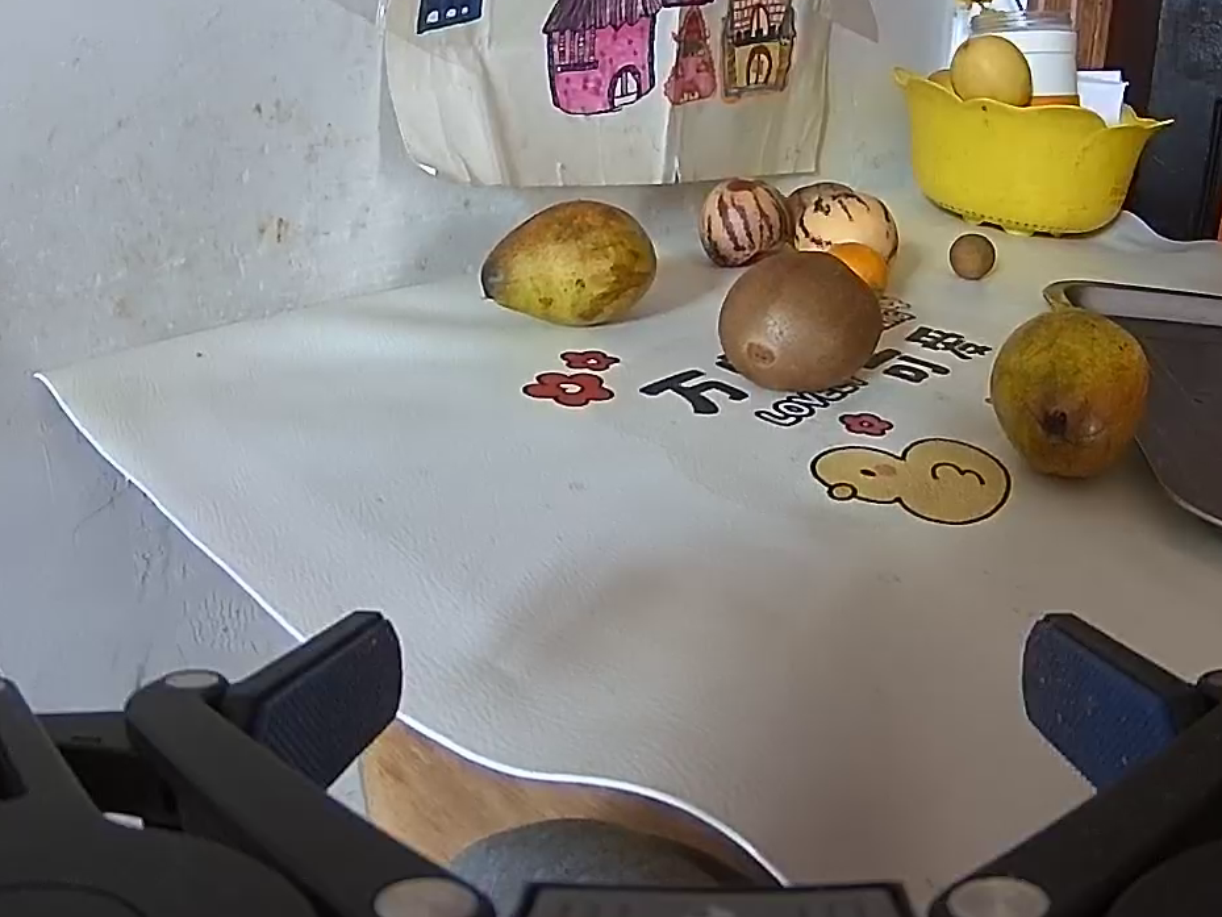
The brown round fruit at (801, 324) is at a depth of 13.6 inches.
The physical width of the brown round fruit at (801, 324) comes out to 2.4 inches.
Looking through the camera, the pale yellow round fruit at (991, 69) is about 24.1 inches away.
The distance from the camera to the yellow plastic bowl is 25.0 inches.
